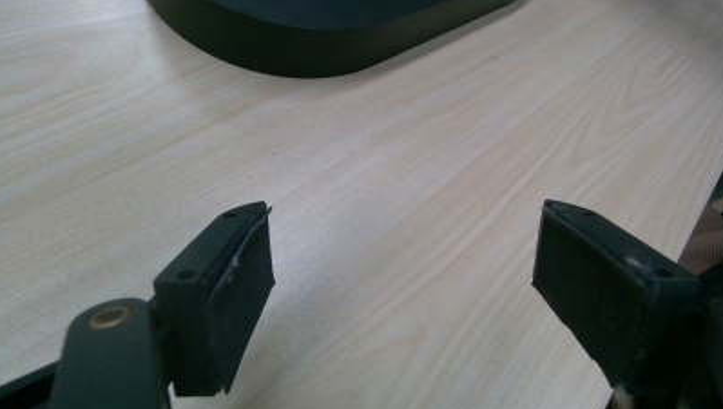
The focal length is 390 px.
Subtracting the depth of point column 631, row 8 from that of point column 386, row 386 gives -20.1 cm.
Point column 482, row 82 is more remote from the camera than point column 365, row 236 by 6.9 cm.
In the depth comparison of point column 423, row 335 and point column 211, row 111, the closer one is point column 423, row 335.
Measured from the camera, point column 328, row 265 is 15.1 cm away.
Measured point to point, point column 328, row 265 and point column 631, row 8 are 36.6 cm apart.
